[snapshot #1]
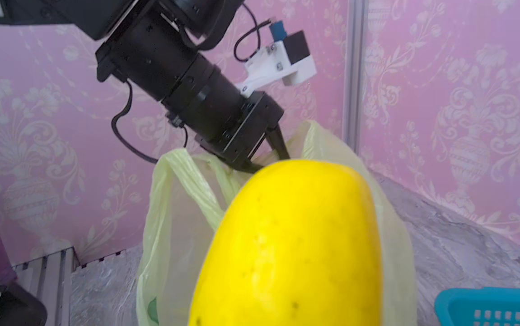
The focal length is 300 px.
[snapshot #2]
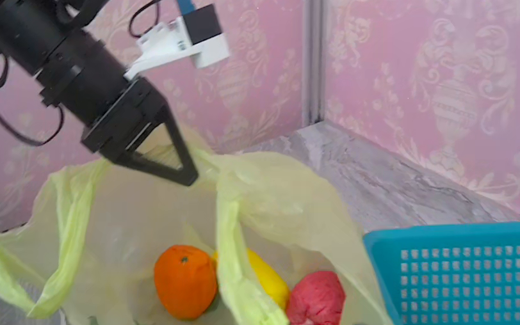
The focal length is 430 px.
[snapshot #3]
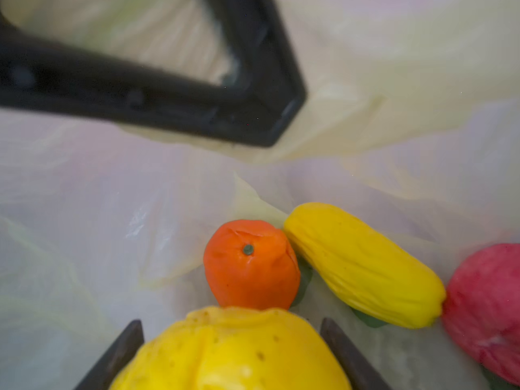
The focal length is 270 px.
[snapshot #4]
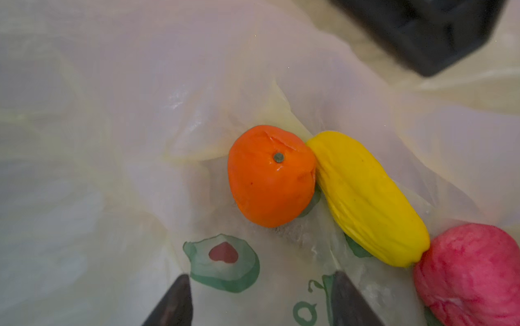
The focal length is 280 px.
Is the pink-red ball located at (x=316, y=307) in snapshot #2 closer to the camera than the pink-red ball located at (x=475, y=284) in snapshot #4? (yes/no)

no

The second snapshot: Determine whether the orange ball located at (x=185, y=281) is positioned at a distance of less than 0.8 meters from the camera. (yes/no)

yes

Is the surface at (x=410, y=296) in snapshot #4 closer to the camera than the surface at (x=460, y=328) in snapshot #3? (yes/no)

no

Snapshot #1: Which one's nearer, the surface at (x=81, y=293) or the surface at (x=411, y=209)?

the surface at (x=81, y=293)

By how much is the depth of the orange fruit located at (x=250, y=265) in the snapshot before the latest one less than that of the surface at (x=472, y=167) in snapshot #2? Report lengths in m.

0.563 meters

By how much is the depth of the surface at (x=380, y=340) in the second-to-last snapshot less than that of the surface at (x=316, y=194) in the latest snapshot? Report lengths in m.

0.050 meters

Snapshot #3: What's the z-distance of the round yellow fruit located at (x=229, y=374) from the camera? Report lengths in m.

about 0.062 meters

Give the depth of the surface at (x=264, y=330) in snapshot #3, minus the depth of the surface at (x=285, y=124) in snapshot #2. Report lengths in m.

-0.953 meters

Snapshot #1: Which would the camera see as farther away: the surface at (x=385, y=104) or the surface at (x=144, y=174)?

the surface at (x=385, y=104)

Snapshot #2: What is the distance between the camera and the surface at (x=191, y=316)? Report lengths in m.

about 0.511 meters

